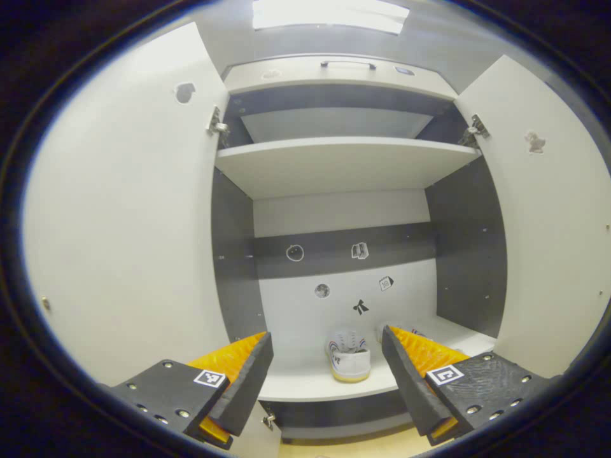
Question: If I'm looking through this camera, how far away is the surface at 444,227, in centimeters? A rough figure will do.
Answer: 48

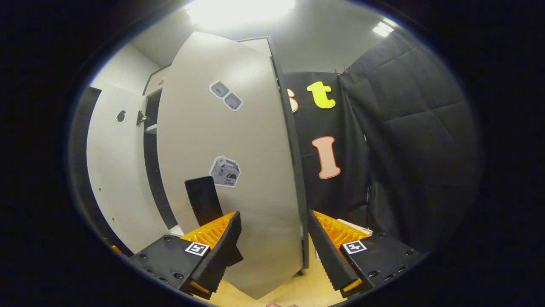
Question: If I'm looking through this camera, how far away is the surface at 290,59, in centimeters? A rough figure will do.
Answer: 99

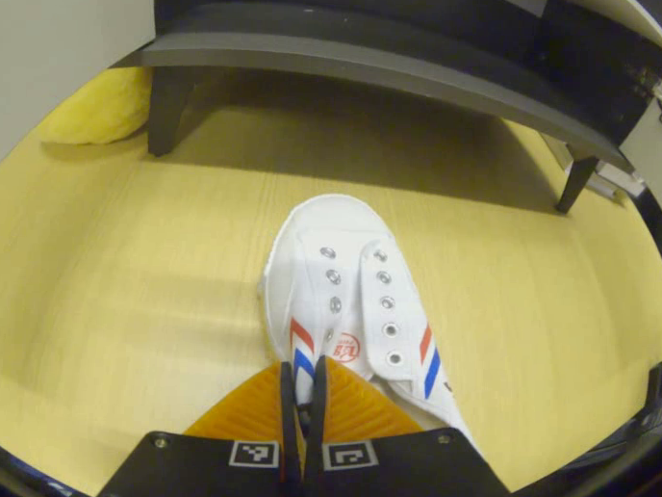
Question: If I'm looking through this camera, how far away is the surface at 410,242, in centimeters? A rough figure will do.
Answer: 24

